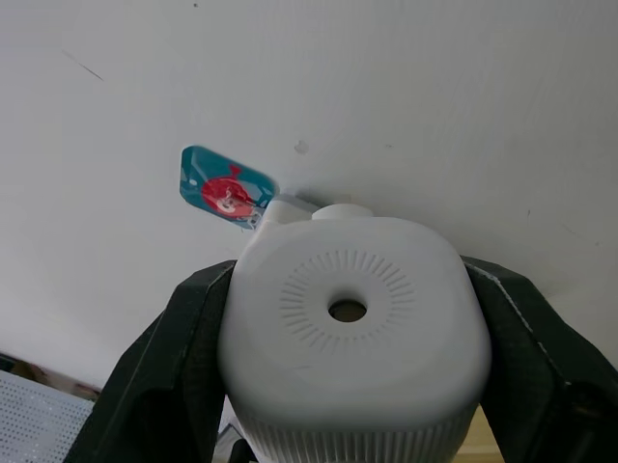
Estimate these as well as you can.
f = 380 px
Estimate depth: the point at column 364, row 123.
It's about 23.5 centimeters away.
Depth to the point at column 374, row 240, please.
That's 9.2 centimeters.
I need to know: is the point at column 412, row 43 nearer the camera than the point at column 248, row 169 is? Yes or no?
Yes
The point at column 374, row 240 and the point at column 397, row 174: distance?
roughly 17.2 centimeters
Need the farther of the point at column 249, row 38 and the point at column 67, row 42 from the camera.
The more distant is the point at column 67, row 42.
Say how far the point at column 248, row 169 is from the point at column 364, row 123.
About 9.8 centimeters apart.
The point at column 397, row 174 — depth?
Close to 25.4 centimeters.
